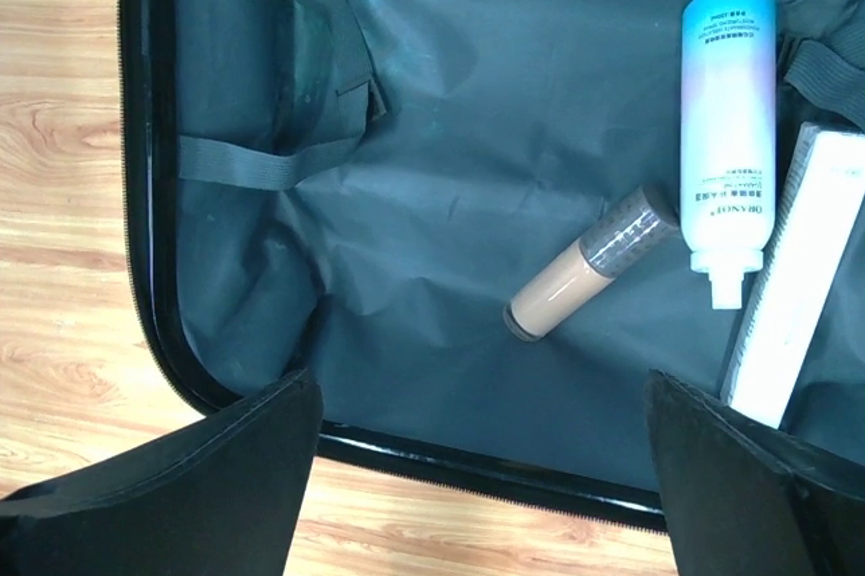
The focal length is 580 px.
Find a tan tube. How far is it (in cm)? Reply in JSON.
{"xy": [590, 270], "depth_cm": 31.9}
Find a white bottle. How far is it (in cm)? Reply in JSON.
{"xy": [728, 129], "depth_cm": 27.7}
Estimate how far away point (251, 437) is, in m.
0.106
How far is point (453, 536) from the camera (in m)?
0.439
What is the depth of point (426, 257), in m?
0.382
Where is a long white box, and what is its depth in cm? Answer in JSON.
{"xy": [798, 277], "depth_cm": 28.1}
